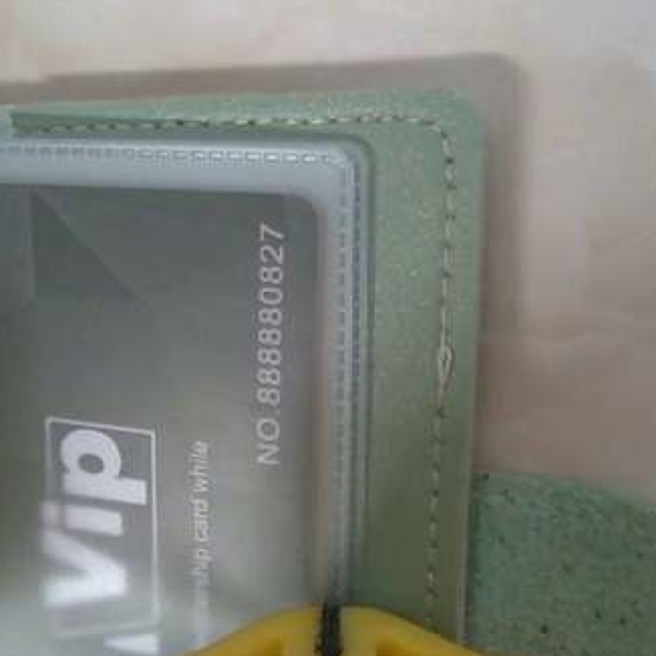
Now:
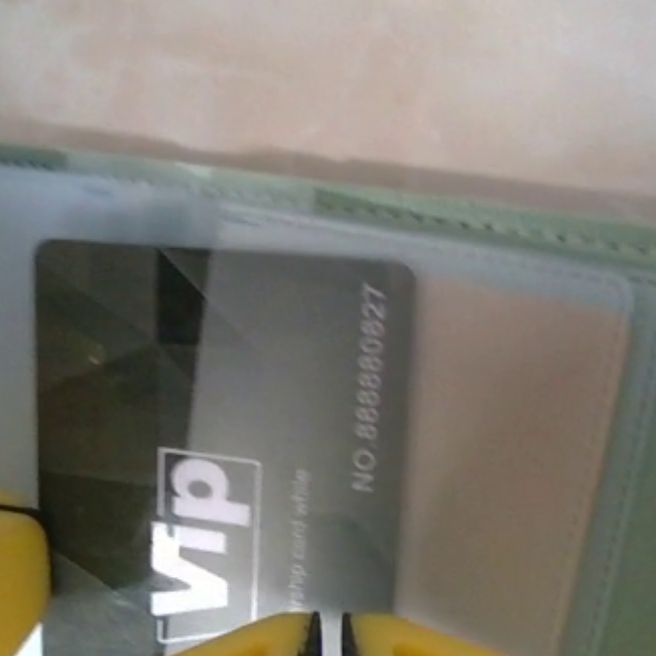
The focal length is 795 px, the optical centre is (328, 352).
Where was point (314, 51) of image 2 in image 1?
out of view
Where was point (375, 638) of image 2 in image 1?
on the gripper
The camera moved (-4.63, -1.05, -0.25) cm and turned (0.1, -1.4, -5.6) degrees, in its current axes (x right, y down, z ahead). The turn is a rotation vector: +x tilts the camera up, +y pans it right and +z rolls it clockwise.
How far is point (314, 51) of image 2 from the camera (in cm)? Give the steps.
Same point in image 1: out of view, so can't triangulate
Depth by eye: about 11.0 cm
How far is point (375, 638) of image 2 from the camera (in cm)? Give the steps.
Same point in image 1: it moves with the camera, so can't triangulate
Depth by eye: about 8.1 cm
